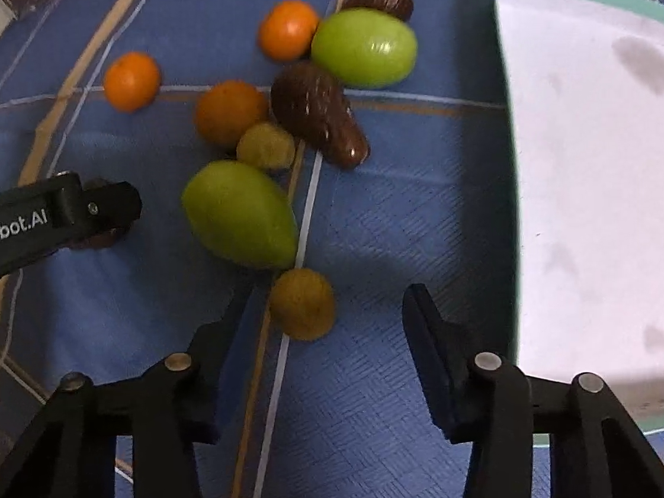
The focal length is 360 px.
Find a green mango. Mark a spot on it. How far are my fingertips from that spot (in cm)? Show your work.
Where the fingertips would meet: at (331, 299), depth ≈ 12.9 cm
Green mango: at (239, 213), depth ≈ 12.6 cm
Ahead = object depth - fingertip depth = 12.6 - 12.9 = -0.3 cm
Right of the fingertips ≈ -3.3 cm
Down from the fingertips ≈ -3.2 cm
Straight-line distance = sqrt(ahead^2 + right^2 + down^2) = sqrt((-0.3)^2 + (-3.3)^2 + (-3.2)^2) = 4.6 cm
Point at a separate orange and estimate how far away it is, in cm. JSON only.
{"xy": [134, 77], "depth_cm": 18.4}
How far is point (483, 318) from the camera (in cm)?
12.6
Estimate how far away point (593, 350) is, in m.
0.11
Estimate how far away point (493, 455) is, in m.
0.05
